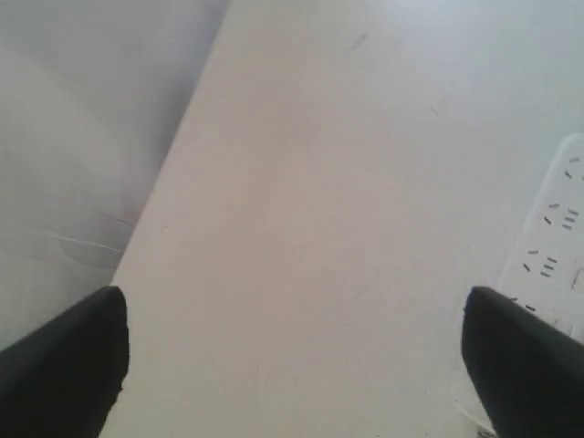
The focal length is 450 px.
Report the distance the strip seen at x=557, y=237 lies ahead of the fingertips along the gripper's heading.

25.2 cm.

State the lateral offset of the strip seen at x=557, y=237 with respect to the gripper tips.

Right by 22.7 cm.

